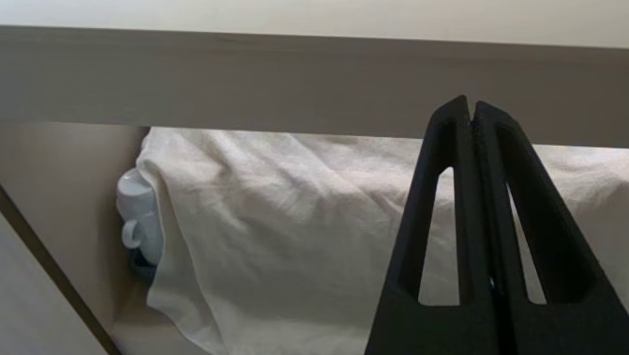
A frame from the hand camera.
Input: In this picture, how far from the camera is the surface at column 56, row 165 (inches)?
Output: 29.4 inches
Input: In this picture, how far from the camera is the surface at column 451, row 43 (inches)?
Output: 16.5 inches
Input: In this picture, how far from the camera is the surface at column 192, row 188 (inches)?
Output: 32.2 inches
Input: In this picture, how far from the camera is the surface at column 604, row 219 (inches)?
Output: 26.7 inches
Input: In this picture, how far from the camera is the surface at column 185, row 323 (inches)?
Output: 34.5 inches
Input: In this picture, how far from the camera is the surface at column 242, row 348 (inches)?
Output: 33.5 inches
